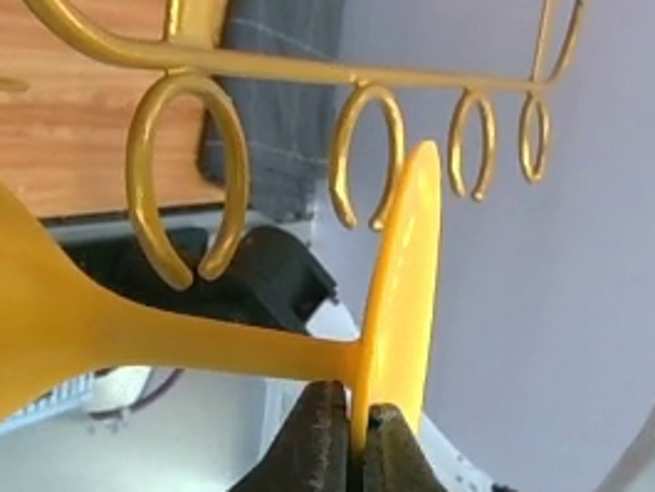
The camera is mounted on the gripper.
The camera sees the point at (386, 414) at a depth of 132 mm.
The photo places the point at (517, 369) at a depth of 900 mm.
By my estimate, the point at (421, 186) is 154 mm from the camera.
